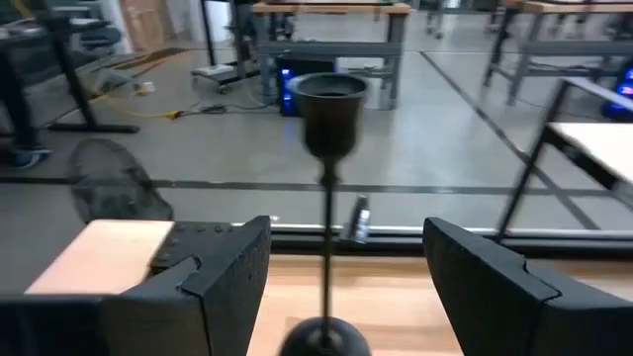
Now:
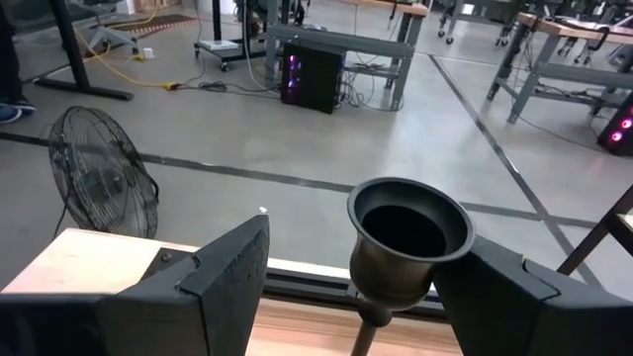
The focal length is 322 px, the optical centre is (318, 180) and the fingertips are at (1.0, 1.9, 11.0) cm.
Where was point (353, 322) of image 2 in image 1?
[357, 264]
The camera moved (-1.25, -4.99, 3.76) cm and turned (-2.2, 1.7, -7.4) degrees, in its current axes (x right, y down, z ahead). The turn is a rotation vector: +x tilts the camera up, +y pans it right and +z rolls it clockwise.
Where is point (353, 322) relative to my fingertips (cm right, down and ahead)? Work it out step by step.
Same point in image 1: (357, 264)
Lens distortion: small
Without the rotation = (357, 264) rotated by (2.2, -1.7, 7.4) degrees = (337, 254)
Shift in y = 254 - 322 = -68 px
Pixels from centre = 254 - 180 = 74 px
Depth = (focal length * move down - pixels from centre * move ahead) / shift = (322 * (-4.99) - 74 * 3.76) / (-68) = (-1606.78 - 278.24) / (-68) = -1885.02 / (-68) = 27.7 cm
Right of the camera: about 3.1 cm
Down from the camera: about 12.4 cm
Offset = (right, down, depth) - fingertips = (3.1, 12.4, 27.7) - (1.0, 1.9, 11.0) = (2.1, 10.5, 16.7) cm
If I closed now, would that point be between the fingertips? no
